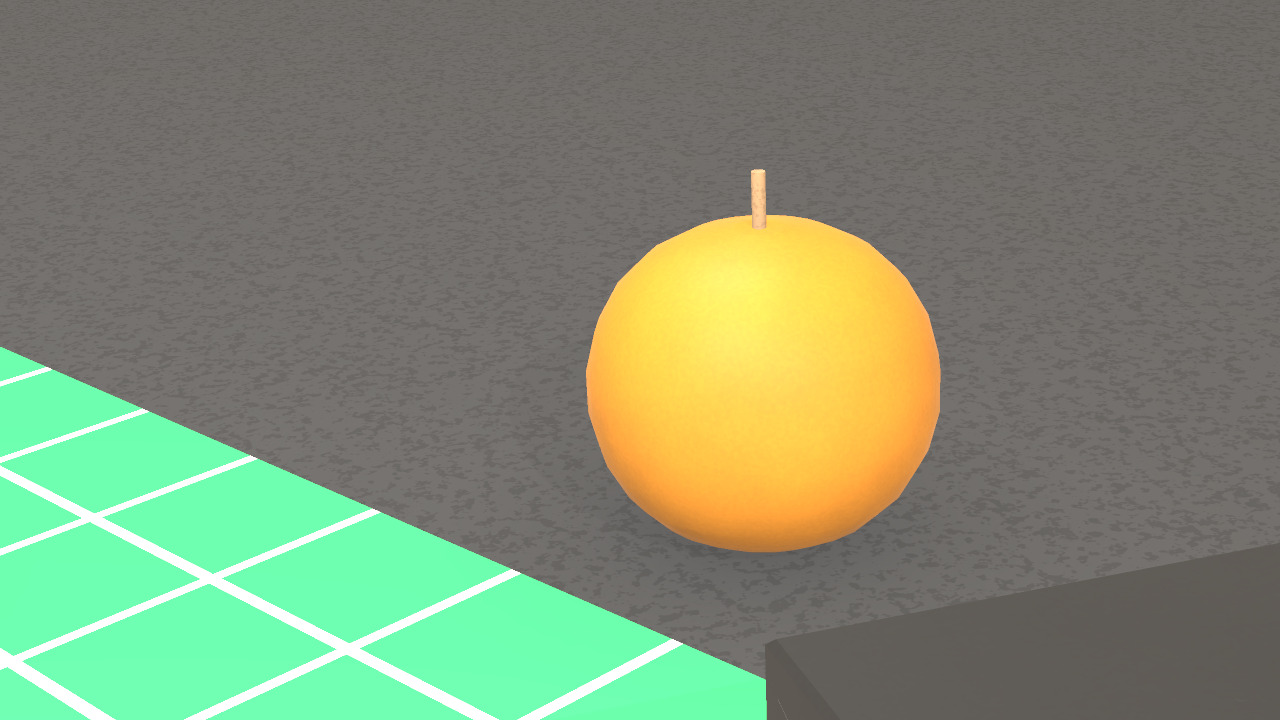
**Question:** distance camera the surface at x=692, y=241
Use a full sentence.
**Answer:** The distance from the camera to the surface at x=692, y=241 comes out to 14.6 inches.

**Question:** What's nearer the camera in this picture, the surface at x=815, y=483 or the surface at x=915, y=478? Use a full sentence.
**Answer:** In the depth comparison of the surface at x=815, y=483 and the surface at x=915, y=478, the closer one is the surface at x=815, y=483.

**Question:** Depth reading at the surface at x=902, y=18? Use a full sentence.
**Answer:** The surface at x=902, y=18 sits 31.8 inches from the camera.

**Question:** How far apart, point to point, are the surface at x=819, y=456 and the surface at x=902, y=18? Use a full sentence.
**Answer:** The Euclidean distance from the surface at x=819, y=456 to the surface at x=902, y=18 measures 18.9 inches.

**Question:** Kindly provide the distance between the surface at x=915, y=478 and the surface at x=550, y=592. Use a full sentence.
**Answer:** In the real scene, the surface at x=915, y=478 and the surface at x=550, y=592 are separated by 3.2 inches, point to point.

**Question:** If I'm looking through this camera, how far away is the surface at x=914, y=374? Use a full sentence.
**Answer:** The camera depth at the surface at x=914, y=374 is 14.3 inches.

